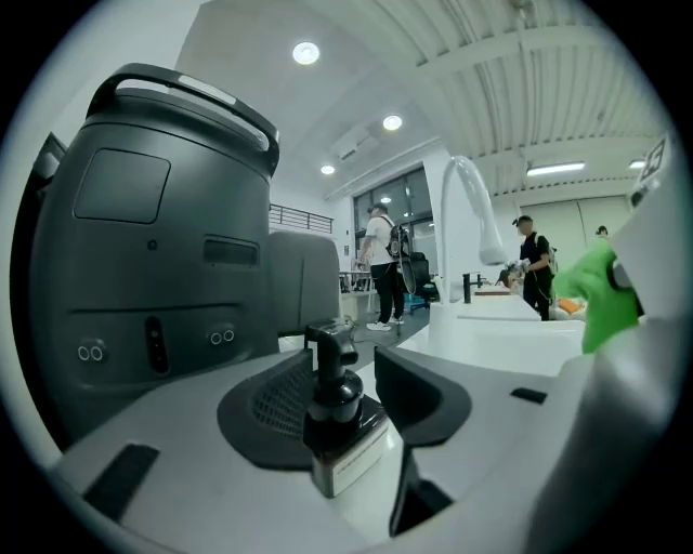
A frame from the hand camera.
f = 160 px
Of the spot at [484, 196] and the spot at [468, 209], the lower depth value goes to the spot at [484, 196].
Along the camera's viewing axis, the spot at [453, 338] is 27 cm out.
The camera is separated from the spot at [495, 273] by 294 cm.
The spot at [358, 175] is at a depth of 504 cm.
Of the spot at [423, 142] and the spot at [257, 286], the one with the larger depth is the spot at [423, 142].
